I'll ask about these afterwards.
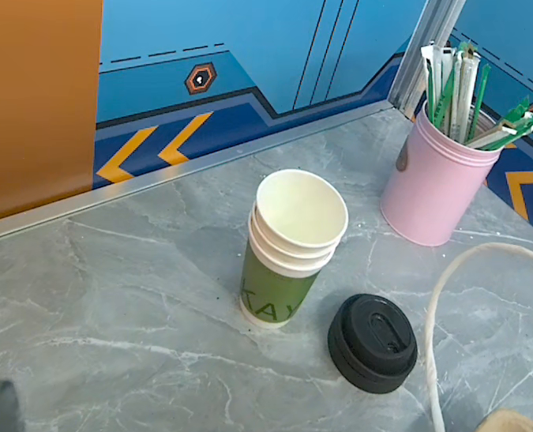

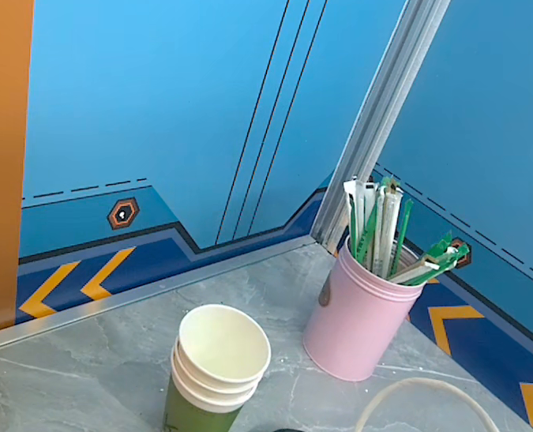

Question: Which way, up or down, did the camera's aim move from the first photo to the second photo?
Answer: Up.

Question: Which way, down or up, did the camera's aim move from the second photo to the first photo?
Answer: Down.

